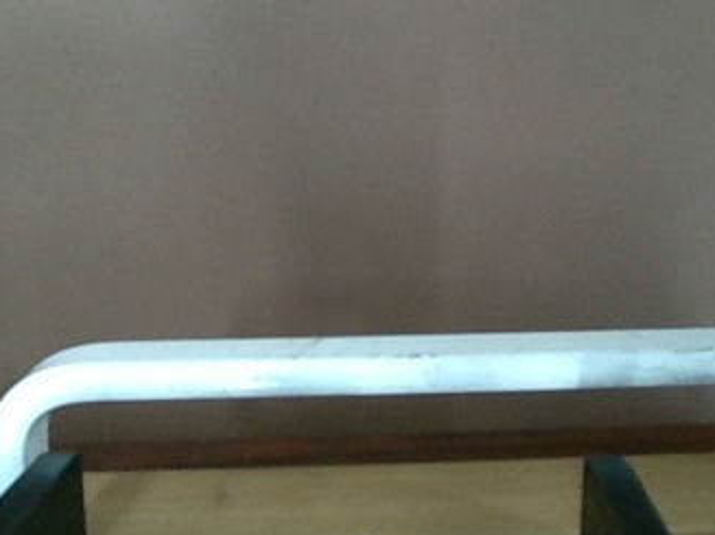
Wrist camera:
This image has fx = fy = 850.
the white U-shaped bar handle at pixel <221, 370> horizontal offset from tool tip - left by 24 millimeters
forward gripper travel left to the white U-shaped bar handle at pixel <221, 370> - 12 millimeters
